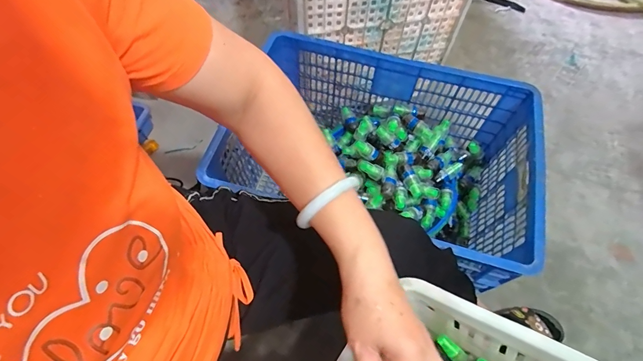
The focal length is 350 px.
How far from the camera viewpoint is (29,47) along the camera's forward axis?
0.172 metres

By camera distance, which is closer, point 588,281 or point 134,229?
point 134,229

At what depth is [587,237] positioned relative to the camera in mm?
917

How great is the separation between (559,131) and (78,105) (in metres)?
1.245

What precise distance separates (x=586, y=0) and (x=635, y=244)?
1.051 m

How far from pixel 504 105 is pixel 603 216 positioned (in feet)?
1.529

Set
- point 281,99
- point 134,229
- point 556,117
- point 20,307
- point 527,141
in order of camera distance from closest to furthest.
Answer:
point 20,307 < point 134,229 < point 281,99 < point 527,141 < point 556,117

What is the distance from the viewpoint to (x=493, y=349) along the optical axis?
0.381 m

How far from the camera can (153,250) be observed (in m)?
0.241

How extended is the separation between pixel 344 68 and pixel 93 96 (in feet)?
2.355

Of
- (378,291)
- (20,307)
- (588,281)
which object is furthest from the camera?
(588,281)

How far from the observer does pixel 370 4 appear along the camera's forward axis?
2.534ft

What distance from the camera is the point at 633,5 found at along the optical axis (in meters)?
1.335

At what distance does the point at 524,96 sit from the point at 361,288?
2.234ft

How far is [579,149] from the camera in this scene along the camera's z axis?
105.0cm

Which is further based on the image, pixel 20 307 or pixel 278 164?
pixel 278 164

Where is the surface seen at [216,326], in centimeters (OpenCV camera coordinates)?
(-11.9, 16.7, 39.5)

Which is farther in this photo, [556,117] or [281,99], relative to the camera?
[556,117]

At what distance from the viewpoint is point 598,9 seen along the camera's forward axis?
1.357 metres

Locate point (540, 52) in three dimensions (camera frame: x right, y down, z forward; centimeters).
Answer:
(80.0, -46.8, 126.5)

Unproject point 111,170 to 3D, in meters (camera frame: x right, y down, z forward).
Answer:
(-0.127, -0.006, 0.210)

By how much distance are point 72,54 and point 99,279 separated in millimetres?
130

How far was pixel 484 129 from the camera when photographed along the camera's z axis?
88.6 cm
